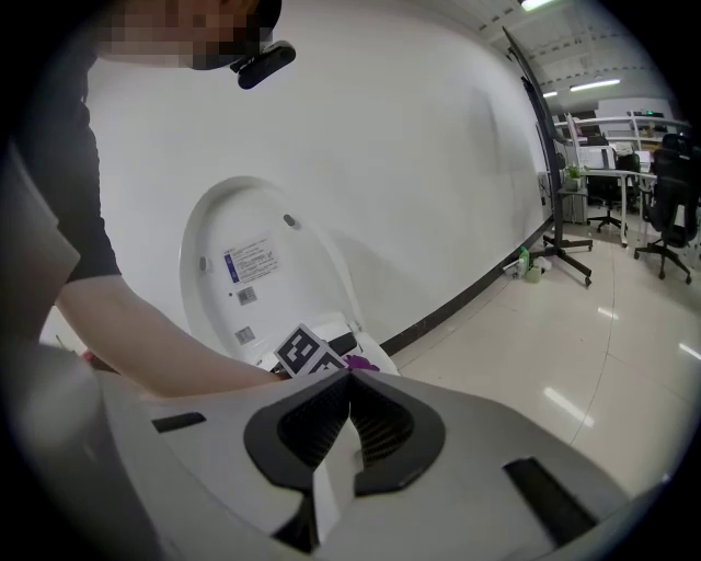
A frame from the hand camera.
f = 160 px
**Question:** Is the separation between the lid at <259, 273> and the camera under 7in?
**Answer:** no

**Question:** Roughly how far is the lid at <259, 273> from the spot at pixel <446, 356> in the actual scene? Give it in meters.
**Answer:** roughly 0.910m

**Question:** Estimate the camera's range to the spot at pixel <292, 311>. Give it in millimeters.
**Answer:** roughly 435mm

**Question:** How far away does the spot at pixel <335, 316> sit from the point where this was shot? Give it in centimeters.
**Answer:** roughly 44.2cm

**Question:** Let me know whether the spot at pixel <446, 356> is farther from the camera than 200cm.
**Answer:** no

